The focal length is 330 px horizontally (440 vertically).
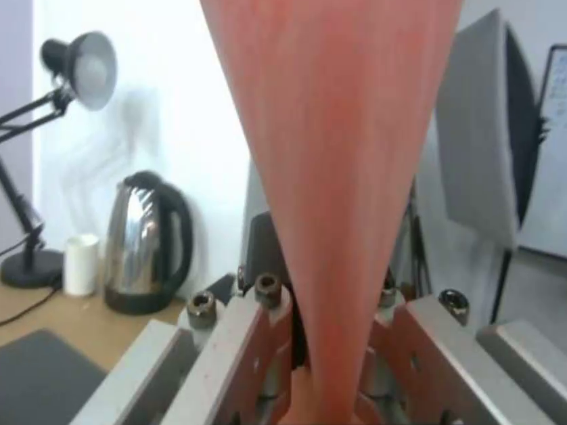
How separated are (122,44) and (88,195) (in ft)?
1.212

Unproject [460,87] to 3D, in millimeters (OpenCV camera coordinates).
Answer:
(754, -400, 1402)

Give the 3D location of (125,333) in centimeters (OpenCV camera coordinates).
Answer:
(-33.0, 18.9, 67.6)

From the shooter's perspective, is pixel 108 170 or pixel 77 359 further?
pixel 108 170

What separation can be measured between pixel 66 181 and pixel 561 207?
2.552 meters

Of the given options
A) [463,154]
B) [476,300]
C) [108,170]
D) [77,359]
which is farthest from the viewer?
[476,300]

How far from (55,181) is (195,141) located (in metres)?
0.617

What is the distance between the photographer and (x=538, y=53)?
216.5 cm

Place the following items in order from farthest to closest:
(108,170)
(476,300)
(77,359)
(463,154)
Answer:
(476,300) > (463,154) > (108,170) > (77,359)

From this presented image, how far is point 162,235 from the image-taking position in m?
0.741

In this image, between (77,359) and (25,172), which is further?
(25,172)

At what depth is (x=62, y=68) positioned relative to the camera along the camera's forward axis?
679mm

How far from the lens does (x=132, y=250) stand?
713 millimetres

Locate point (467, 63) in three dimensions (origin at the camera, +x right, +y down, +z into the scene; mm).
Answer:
(752, -457, 1344)

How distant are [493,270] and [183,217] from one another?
275.9cm

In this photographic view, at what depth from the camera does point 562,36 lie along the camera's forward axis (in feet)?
6.905

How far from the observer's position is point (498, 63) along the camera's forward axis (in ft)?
3.865

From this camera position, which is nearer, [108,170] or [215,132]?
[215,132]

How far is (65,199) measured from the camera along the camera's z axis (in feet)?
3.440

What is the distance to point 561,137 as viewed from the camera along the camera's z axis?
1900 mm

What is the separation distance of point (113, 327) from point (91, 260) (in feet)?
0.461

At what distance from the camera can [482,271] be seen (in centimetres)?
272.4

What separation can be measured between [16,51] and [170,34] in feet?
1.949
